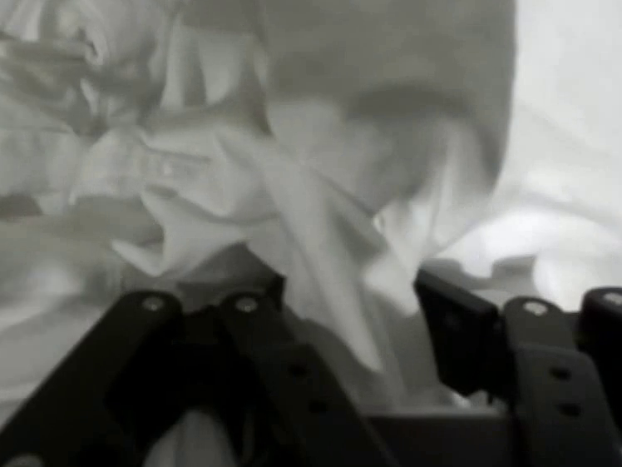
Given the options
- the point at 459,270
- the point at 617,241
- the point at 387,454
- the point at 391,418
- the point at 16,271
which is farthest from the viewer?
the point at 617,241

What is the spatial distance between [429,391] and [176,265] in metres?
0.061

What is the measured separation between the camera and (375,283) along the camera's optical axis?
0.128 meters

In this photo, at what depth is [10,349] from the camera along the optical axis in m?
0.135

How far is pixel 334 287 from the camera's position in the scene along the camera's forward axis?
123mm

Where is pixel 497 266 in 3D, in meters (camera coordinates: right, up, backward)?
(0.047, -0.008, -0.165)

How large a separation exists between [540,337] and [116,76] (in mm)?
116

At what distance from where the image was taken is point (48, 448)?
0.272ft

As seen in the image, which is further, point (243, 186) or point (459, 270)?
point (459, 270)

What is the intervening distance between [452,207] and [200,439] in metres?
0.078

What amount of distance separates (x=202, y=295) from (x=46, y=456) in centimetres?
6.3

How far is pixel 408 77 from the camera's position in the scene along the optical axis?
14.8 cm

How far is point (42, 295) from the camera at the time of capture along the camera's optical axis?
139mm

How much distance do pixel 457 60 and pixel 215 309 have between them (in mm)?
84

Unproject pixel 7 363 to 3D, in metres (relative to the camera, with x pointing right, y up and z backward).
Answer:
(-0.070, -0.030, -0.134)

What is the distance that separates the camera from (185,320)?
117mm

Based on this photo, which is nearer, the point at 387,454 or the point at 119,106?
the point at 387,454

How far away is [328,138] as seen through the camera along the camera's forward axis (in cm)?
14.2

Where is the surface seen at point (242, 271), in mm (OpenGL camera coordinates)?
(-16, -9, -142)

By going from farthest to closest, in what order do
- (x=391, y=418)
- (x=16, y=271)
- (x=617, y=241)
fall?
(x=617, y=241)
(x=16, y=271)
(x=391, y=418)

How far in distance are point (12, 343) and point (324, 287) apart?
0.075m

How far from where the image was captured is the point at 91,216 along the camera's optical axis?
0.148m

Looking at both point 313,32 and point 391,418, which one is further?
point 313,32
